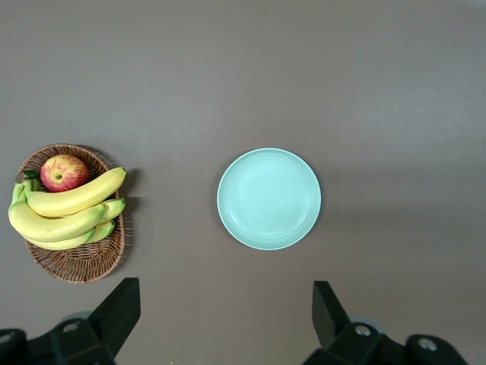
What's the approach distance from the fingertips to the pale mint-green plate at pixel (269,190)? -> 0.422 m
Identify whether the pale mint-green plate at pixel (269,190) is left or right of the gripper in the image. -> right
